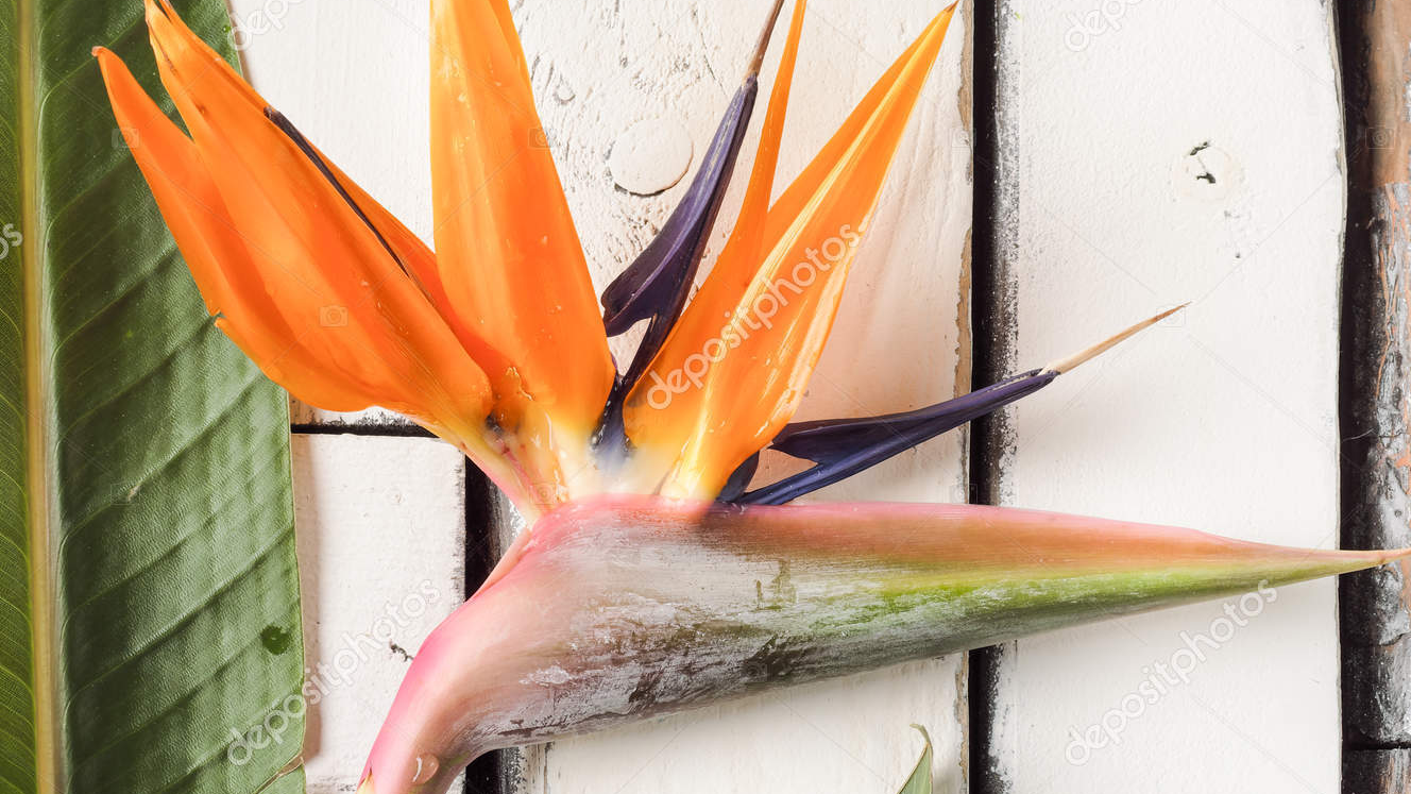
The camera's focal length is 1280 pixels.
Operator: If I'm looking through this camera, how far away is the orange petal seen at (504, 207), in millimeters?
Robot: 225 millimeters.
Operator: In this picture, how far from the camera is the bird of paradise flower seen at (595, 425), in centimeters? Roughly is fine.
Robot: The camera is 24 centimeters from the bird of paradise flower seen at (595, 425).
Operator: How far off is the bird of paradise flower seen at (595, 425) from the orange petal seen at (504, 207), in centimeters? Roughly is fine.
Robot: Roughly 4 centimeters in a straight line.
